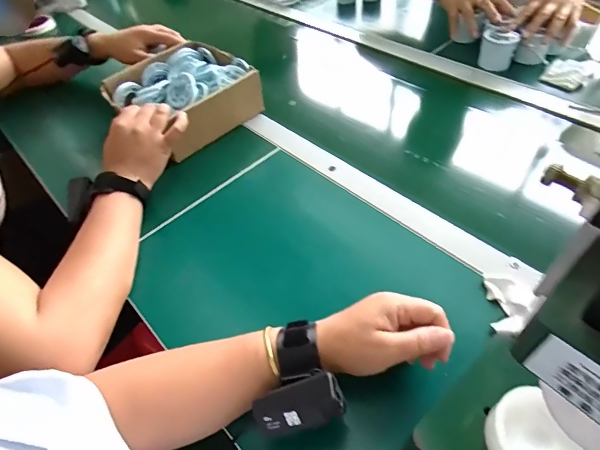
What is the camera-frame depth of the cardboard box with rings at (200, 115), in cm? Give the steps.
Opposite edges: (100, 87), (263, 109)
Real size across the view ≈ 26.8 cm
Apparent size = √((263 - 100)² + (109 - 87)²) = 164 px
Focal length ≈ 380 px
Depth = focal length × real size / apparent size = 380 × 26.8 / 164 = 62.1 cm
